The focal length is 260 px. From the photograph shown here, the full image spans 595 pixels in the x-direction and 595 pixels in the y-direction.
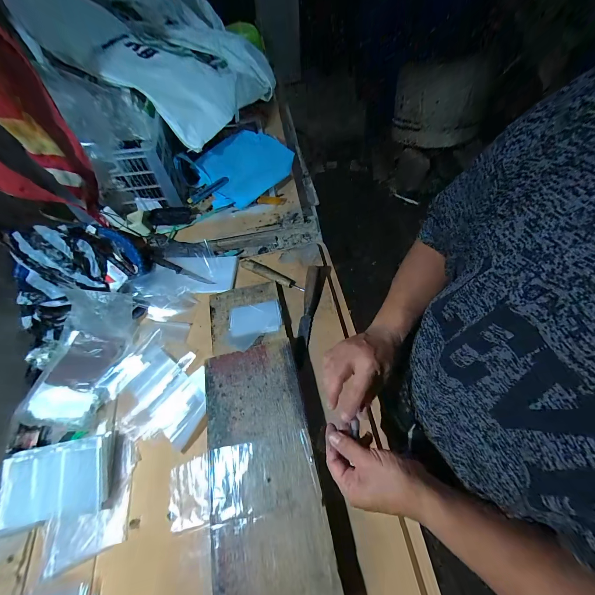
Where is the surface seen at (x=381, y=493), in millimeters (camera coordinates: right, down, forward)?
(97, 226, 298)

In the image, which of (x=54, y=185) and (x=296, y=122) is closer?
(x=54, y=185)

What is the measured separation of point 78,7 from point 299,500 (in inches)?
49.26

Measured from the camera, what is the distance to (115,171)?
1.994 feet

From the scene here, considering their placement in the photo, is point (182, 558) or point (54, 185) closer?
point (182, 558)

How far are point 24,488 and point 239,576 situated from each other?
0.431m

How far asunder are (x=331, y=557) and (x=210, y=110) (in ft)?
3.169

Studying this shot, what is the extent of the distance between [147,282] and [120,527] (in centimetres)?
47.6

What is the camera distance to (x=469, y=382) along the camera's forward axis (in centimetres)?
27.8

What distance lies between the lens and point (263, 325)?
0.562 m

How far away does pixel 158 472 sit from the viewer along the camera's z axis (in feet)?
1.581

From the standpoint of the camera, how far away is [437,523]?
0.879 ft

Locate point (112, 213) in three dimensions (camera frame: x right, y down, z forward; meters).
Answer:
(-0.479, -0.218, 0.669)

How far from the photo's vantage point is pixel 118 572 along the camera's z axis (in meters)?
0.417

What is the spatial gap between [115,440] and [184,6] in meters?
1.266

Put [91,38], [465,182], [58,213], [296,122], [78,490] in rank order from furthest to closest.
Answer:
[296,122] > [91,38] > [58,213] > [78,490] > [465,182]

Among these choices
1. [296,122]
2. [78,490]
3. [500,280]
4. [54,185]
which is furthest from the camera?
[296,122]

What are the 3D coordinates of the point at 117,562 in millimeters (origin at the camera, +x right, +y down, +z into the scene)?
(-296, 435, 424)

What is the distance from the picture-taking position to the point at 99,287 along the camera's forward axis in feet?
1.990

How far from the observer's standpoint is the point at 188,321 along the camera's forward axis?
62.4 cm

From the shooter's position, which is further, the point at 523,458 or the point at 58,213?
the point at 58,213

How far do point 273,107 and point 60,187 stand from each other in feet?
2.539

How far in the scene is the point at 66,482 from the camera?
47.4 cm
